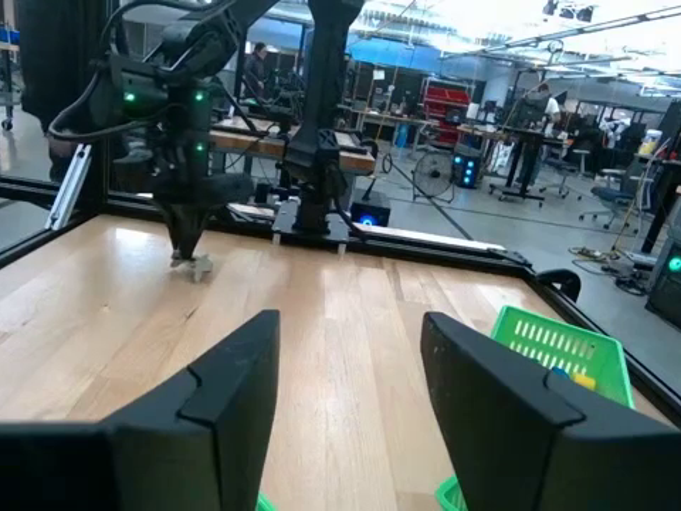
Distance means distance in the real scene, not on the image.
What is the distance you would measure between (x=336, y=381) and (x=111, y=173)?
1.817ft

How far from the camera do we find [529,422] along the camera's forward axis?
0.213 feet

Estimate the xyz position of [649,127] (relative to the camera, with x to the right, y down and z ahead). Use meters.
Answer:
(3.130, -1.306, 4.830)

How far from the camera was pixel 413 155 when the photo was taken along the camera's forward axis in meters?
4.800

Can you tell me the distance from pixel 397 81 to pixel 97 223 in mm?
4180

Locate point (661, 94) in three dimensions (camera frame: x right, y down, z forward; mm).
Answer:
(3224, -1620, 4783)

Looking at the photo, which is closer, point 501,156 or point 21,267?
point 21,267

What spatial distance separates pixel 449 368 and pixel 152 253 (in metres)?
0.591

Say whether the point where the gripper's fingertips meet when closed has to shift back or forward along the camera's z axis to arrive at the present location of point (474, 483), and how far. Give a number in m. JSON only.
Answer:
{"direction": "back", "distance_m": 0.027}

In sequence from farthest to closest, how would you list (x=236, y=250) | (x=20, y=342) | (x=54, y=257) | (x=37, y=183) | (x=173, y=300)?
(x=37, y=183) → (x=236, y=250) → (x=54, y=257) → (x=173, y=300) → (x=20, y=342)

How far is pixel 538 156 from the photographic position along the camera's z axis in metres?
5.017

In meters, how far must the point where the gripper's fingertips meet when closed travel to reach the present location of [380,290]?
0.527

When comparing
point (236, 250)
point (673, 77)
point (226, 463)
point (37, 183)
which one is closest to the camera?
point (226, 463)

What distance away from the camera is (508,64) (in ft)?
16.104

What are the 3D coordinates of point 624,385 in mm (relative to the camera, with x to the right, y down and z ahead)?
(243, 111, 406)

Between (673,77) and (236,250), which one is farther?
(673,77)

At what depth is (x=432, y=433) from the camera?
14.70 inches

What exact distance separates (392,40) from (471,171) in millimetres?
1574

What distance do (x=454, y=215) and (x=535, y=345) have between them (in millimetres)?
3830

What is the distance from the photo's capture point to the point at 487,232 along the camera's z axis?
386.4 cm

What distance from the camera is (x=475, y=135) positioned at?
488.3 centimetres

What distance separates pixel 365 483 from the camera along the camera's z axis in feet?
1.025

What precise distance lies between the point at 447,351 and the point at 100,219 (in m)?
0.725

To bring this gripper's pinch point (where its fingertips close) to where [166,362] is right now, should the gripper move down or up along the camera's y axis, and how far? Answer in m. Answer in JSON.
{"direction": "down", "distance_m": 0.075}

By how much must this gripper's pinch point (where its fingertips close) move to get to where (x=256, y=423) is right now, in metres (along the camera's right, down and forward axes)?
(-0.019, 0.012, -0.028)

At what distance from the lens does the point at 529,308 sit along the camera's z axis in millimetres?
670

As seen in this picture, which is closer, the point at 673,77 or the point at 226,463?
the point at 226,463
